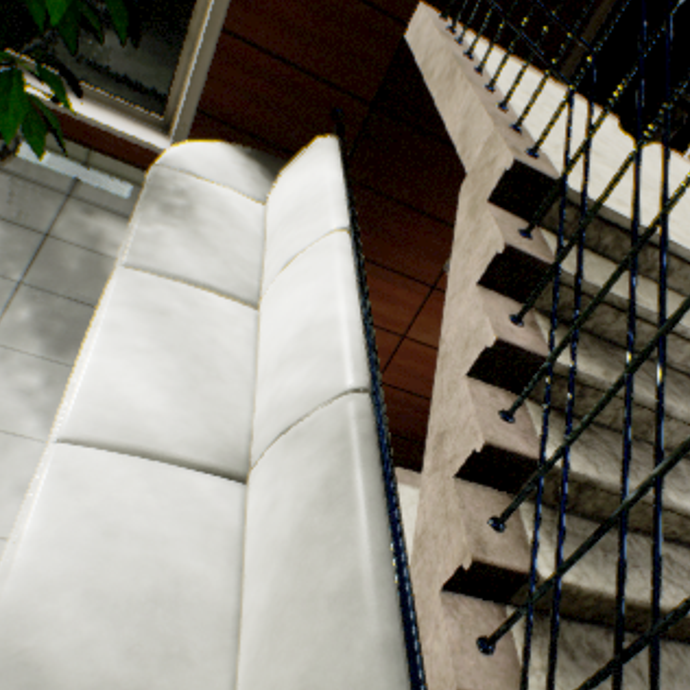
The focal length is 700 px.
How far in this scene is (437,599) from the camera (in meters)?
1.89

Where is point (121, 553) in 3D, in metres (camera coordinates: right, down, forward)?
(-0.59, 0.57, 1.88)

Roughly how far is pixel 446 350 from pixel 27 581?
1.43m

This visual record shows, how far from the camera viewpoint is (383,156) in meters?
4.89

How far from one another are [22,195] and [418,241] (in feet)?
8.35

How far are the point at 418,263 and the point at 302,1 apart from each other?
1.86 meters

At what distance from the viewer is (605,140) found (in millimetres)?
3727

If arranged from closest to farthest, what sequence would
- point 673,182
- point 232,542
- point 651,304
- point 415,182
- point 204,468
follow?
point 232,542 < point 204,468 < point 651,304 < point 673,182 < point 415,182

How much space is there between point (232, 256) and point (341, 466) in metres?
1.74

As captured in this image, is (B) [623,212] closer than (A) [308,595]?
No

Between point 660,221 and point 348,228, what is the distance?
1515mm

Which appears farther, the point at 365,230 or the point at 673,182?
the point at 365,230

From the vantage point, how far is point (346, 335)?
2.37 meters

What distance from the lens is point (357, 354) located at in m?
2.27

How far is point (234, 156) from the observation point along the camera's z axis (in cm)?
431

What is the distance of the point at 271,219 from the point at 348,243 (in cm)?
89

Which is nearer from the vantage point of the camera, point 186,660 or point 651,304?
point 186,660

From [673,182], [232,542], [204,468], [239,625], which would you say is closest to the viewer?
[239,625]

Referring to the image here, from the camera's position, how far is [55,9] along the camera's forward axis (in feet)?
11.9

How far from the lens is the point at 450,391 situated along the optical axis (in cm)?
226

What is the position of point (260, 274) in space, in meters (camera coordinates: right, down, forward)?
(-0.38, -0.32, 3.42)

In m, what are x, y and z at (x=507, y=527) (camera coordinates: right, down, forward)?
(0.48, 0.54, 1.97)

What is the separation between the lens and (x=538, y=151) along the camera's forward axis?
105 inches
